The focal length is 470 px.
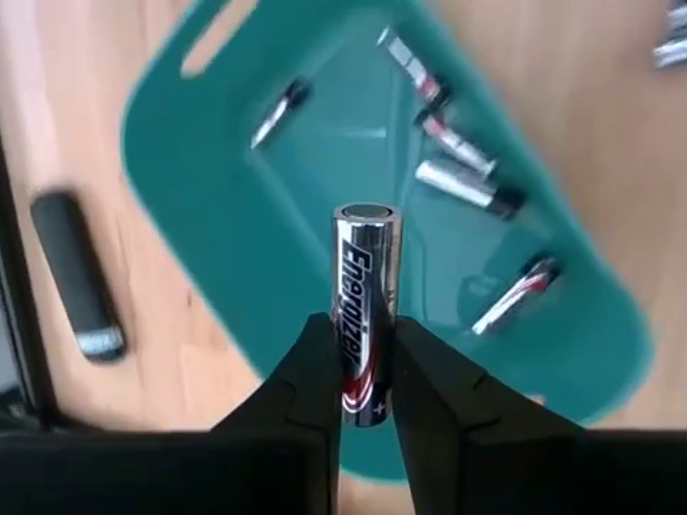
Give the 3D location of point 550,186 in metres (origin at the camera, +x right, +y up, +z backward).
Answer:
(0.093, 0.032, -0.214)

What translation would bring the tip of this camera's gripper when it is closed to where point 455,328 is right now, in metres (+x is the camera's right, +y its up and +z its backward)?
(0.053, -0.017, -0.136)

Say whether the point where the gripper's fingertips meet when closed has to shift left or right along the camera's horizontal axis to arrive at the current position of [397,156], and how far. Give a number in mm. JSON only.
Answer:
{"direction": "right", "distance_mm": 21}

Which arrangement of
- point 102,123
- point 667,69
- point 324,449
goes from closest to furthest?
1. point 324,449
2. point 667,69
3. point 102,123

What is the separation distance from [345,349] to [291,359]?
17mm

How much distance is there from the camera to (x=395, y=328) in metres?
0.10

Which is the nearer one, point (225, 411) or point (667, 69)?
point (667, 69)

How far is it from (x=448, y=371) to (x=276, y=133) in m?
0.20

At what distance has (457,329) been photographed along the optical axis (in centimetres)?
24.6

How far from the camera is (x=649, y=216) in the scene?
0.670 feet

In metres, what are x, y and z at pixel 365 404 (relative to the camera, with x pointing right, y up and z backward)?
(0.005, -0.031, -0.098)

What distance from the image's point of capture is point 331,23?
0.22 m

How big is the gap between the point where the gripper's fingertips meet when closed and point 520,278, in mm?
140

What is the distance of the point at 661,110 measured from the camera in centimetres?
19.2

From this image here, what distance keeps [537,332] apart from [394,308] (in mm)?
161

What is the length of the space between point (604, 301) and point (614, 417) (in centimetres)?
6.3

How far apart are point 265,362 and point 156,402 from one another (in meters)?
0.20

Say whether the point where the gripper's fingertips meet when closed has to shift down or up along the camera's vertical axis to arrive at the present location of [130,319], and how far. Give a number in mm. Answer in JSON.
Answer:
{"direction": "down", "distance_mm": 27}

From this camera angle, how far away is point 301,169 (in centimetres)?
25.3

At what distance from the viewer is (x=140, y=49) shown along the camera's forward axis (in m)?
0.28

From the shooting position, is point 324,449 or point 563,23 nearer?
point 324,449

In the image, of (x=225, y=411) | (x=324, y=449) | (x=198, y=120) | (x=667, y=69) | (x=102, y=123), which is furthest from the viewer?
(x=225, y=411)

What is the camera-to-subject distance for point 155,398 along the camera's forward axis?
36.3 cm

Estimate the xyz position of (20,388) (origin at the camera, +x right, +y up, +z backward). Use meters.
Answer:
(-0.296, -0.120, -0.408)

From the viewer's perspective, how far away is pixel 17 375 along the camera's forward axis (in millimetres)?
402

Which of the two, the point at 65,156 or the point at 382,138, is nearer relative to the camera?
the point at 382,138

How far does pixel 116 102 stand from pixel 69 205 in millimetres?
90
